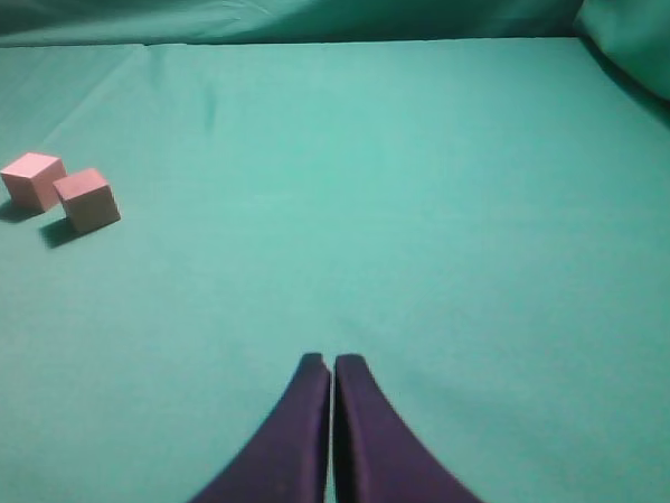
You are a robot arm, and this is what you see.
The spot at (635, 295) is at a depth of 298 mm.
The spot at (388, 15) is at a depth of 656 mm.
The distance between the lens and the spot at (406, 385) is 260 mm.
The straight-line distance between the spot at (500, 469) and the spot at (158, 248) is 231 mm.
Between the spot at (465, 399) and the spot at (364, 215), the one closer to the camera is the spot at (465, 399).
Measured from the camera, the farther of the spot at (500, 469) and the spot at (158, 248) is the spot at (158, 248).
